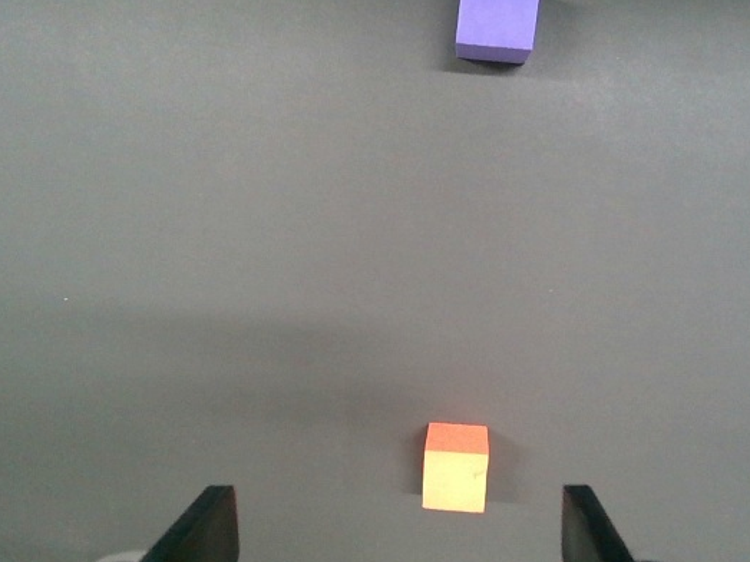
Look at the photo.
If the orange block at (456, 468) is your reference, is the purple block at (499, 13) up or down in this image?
Up.

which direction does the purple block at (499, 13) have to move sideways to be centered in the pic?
Left.

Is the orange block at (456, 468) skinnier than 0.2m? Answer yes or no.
Yes.

